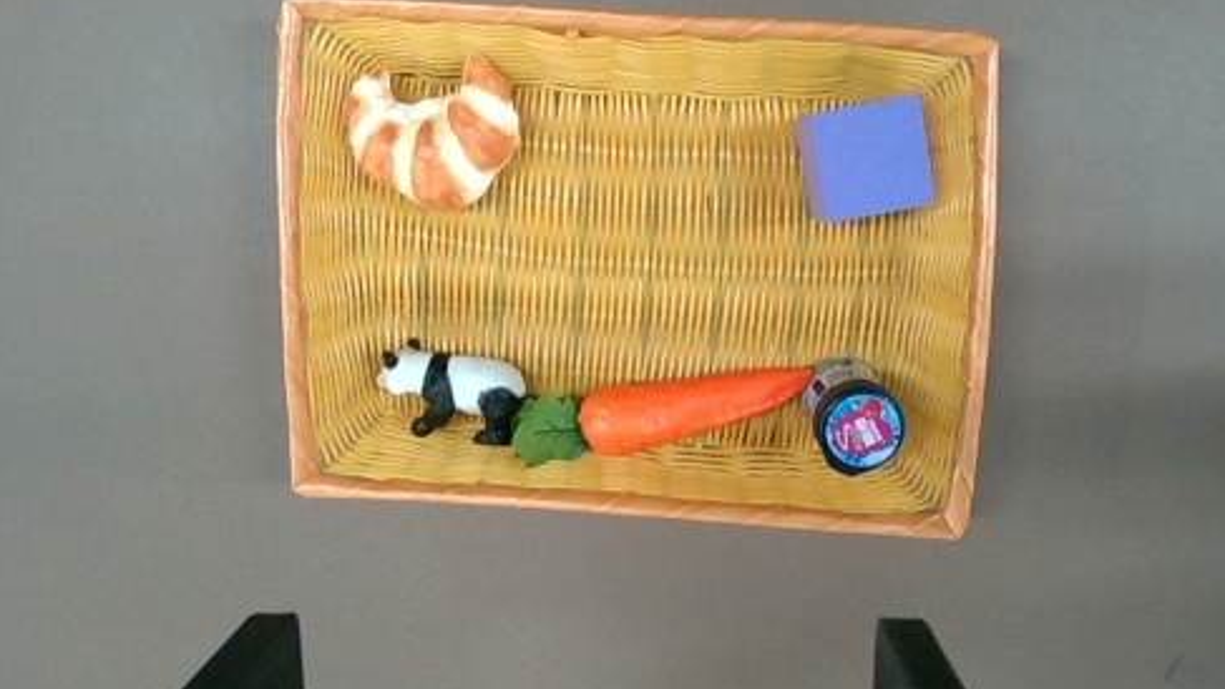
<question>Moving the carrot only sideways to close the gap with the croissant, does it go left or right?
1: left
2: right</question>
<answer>1</answer>
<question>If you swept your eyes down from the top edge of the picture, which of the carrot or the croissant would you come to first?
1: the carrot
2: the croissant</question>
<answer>2</answer>
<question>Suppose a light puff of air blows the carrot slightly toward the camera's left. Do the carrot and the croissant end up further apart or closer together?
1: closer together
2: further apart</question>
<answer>1</answer>
